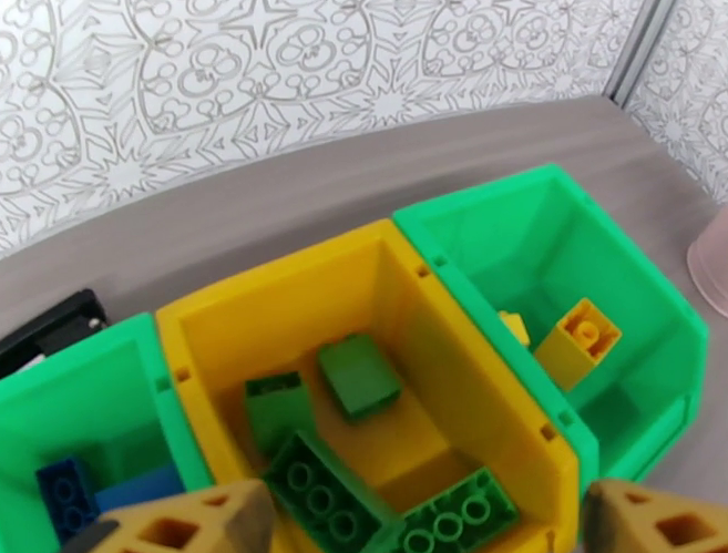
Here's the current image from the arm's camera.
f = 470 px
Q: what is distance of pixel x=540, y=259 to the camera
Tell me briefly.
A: Pixel x=540, y=259 sits about 11.6 in away.
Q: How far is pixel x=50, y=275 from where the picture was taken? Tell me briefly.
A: It's 10.8 in away.
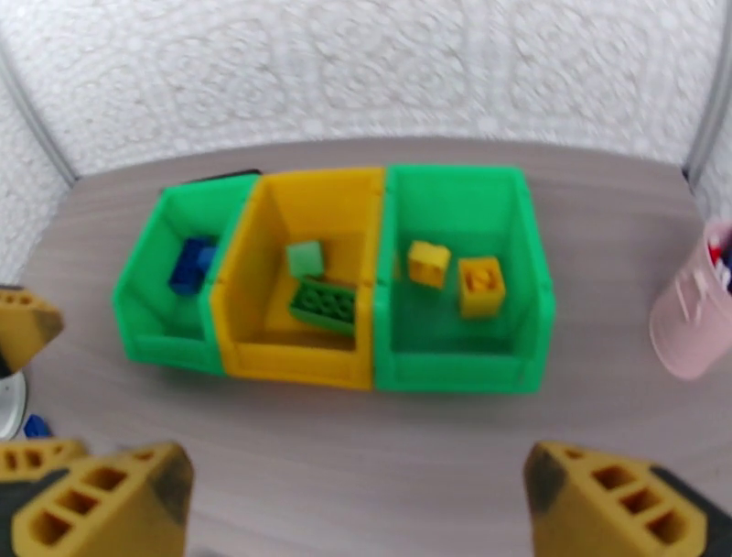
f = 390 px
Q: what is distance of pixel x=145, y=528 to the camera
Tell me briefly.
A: Pixel x=145, y=528 sits about 2.4 in away.
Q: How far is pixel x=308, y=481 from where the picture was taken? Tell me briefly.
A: It's 10.3 in away.
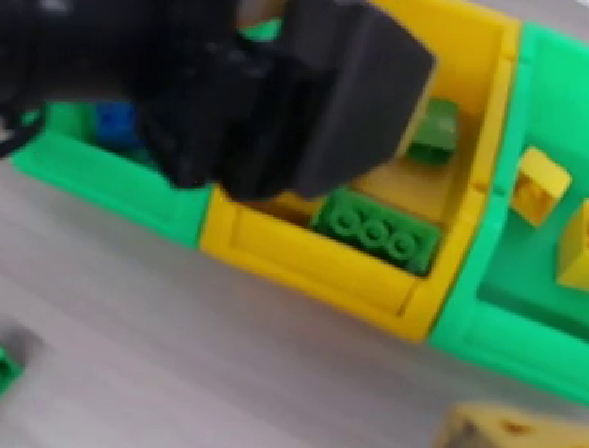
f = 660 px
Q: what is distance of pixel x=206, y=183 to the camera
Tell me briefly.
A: Pixel x=206, y=183 sits about 6.9 in away.
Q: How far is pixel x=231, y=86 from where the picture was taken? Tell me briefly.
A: It's 6.2 in away.
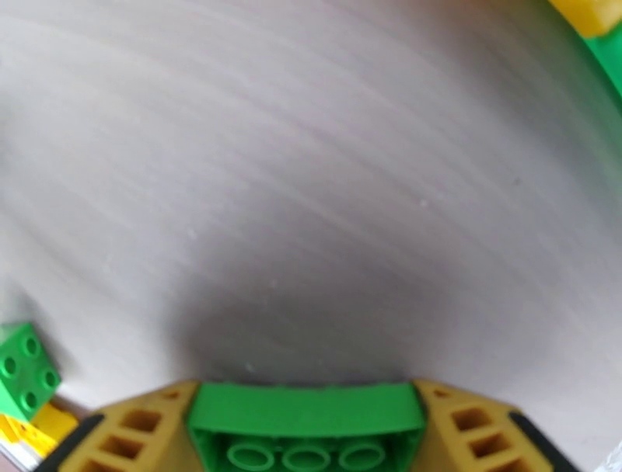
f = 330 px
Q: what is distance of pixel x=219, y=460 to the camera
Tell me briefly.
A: Pixel x=219, y=460 sits about 3.1 in away.
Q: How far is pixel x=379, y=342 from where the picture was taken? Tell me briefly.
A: It's 3.5 in away.
